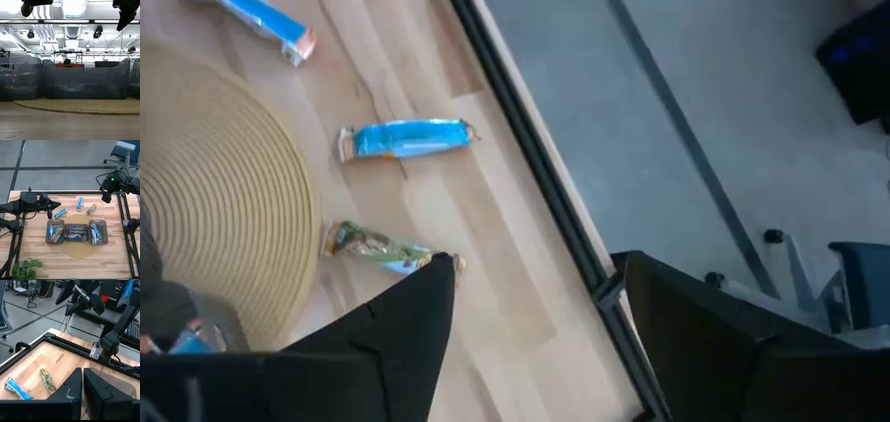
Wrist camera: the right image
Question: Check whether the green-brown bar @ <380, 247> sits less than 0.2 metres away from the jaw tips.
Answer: No.

